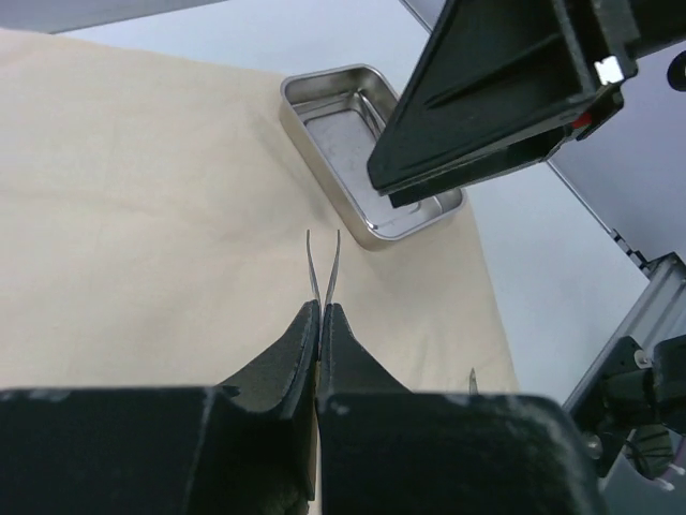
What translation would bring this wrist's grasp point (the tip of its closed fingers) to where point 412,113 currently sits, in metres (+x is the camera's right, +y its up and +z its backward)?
(0.033, 0.075, -0.015)

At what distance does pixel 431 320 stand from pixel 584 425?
222 mm

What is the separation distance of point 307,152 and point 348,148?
0.068 meters

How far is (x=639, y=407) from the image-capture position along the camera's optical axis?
0.475m

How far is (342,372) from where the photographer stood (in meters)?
0.084

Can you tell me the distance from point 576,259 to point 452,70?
550 millimetres

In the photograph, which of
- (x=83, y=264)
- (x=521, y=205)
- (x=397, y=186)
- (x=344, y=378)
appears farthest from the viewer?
(x=521, y=205)

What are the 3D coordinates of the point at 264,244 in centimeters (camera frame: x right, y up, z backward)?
(-8.2, 2.0, -45.2)

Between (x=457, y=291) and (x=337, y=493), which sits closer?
(x=337, y=493)

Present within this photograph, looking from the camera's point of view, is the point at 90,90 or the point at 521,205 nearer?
the point at 90,90

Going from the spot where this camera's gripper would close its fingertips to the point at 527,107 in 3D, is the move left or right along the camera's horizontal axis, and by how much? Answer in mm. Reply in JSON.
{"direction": "right", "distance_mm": 72}

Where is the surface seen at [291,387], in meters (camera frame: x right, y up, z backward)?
(-0.009, -0.023, -0.076)

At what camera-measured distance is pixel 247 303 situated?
1.378 feet

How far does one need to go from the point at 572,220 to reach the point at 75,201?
0.660 metres

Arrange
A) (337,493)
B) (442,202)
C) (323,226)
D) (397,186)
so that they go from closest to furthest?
1. (337,493)
2. (397,186)
3. (323,226)
4. (442,202)

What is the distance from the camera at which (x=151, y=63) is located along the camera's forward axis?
499 mm

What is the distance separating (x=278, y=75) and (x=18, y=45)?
286mm

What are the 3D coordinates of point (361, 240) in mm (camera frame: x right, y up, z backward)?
(24, 25, -486)

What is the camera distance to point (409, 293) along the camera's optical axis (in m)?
0.489

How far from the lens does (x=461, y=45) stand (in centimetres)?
15.7

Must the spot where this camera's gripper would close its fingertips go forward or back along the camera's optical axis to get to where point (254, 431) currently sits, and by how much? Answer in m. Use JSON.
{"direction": "back", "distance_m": 0.106}

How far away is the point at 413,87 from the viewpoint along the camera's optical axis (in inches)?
6.37

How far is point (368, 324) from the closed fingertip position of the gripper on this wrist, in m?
0.311

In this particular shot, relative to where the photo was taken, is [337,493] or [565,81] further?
[565,81]

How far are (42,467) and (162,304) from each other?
39.2 centimetres

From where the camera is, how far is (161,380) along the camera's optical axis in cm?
36.6

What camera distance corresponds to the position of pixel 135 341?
1.220 feet
